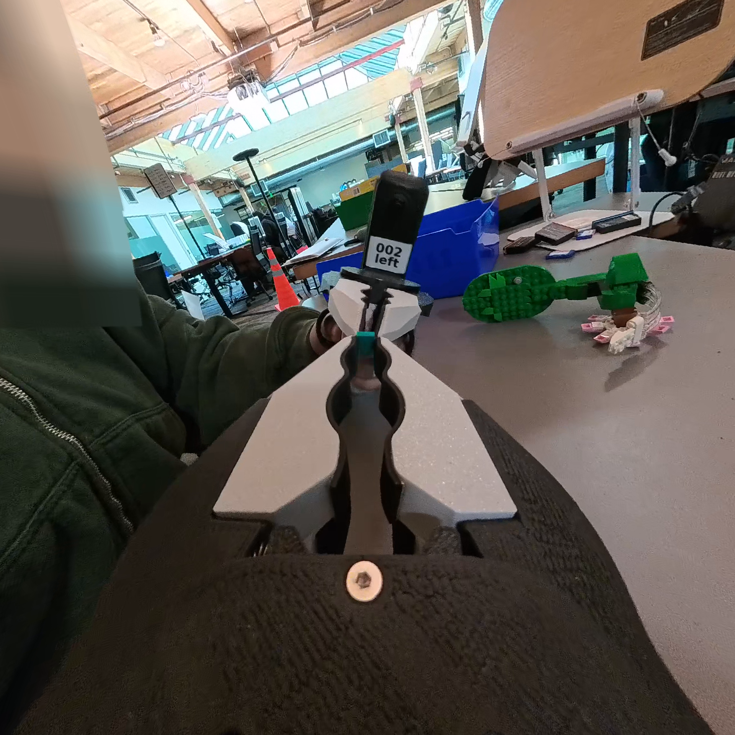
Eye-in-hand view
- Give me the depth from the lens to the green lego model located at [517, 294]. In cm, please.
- about 33.8 centimetres
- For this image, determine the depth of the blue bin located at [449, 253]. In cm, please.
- about 43.9 centimetres
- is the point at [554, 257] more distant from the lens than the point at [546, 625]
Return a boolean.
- true
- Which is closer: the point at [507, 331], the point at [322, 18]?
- the point at [507, 331]
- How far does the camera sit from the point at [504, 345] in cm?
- about 32.6 centimetres
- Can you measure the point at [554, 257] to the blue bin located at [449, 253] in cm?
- about 17.9 centimetres
